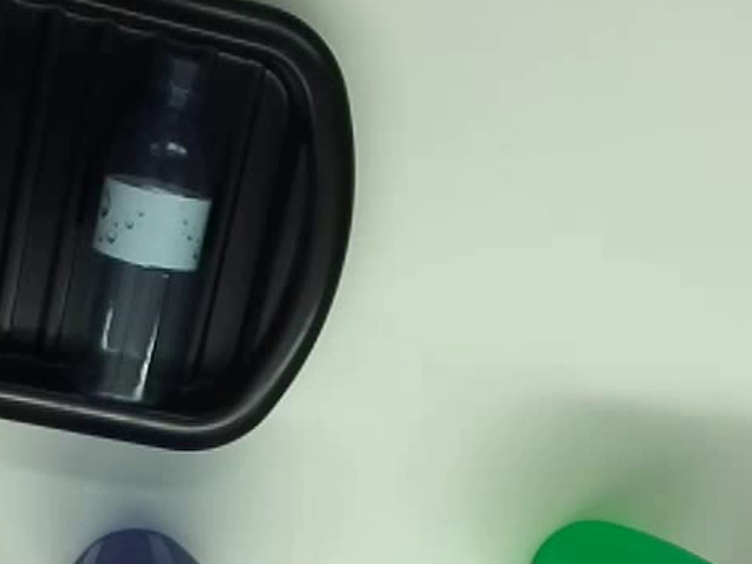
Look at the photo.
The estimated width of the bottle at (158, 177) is 0.035 meters.
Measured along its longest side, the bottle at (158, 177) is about 0.119 meters.
